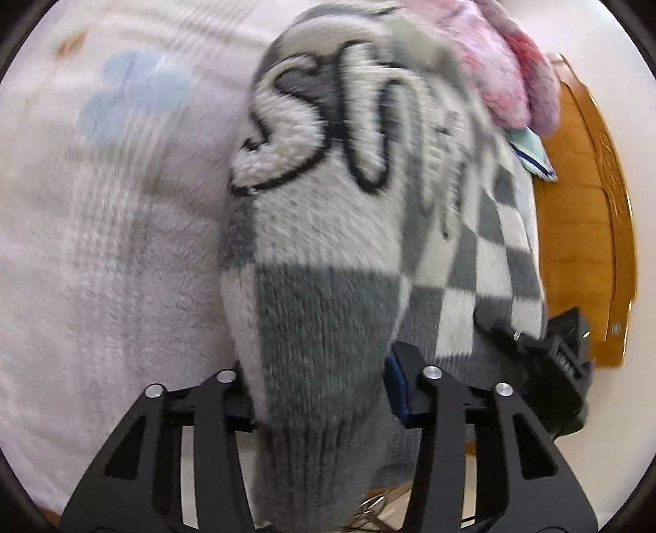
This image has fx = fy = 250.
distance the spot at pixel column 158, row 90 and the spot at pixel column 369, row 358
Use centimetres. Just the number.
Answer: 21.3
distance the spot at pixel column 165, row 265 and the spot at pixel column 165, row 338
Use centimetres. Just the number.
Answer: 4.3
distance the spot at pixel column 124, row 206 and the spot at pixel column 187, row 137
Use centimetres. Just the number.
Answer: 6.3
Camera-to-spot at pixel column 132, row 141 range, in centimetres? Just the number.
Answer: 11.3
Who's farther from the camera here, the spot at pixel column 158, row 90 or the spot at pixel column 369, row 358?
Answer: spot at pixel column 158, row 90
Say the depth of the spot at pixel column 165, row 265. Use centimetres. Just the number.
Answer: 12.8
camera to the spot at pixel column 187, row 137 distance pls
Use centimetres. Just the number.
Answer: 13.6
